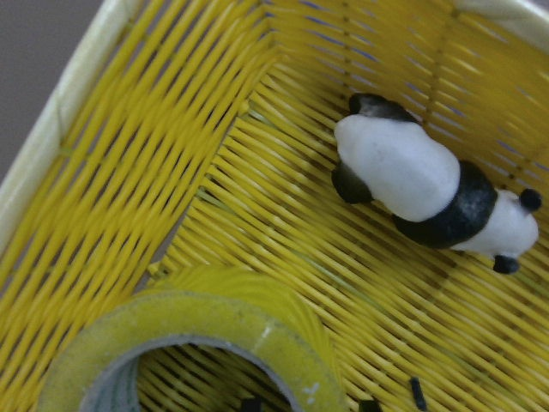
Operator: Measure the straight-line distance from the spot at pixel 390,49 to the spot at pixel 333,190. I need it in centimetres.
Robot: About 6.5 centimeters
Operator: Measure the straight-line distance from the spot at pixel 55,328 to the spot at pixel 65,371. I need it in centimetres.
Robot: About 3.3 centimeters
Operator: Measure the straight-line distance from the spot at pixel 291,142 to the spot at pixel 503,139. I need it in centimetres.
Robot: About 8.5 centimeters
Operator: depth of the spot at pixel 390,49
I need it in centimetres.
Robot: About 13.8 centimeters
Operator: Would you say the spot at pixel 333,190 sits under 25 centimeters away from the camera?
Robot: Yes
